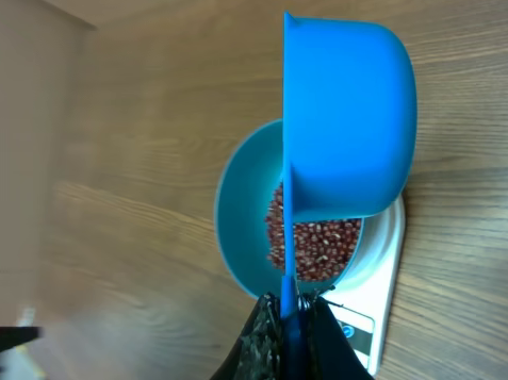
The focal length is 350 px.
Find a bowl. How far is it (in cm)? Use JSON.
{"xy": [252, 174], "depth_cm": 37.3}
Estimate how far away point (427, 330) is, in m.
0.323
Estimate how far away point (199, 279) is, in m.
0.509
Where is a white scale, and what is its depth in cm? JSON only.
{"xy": [363, 293], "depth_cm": 34.0}
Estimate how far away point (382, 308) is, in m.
0.329
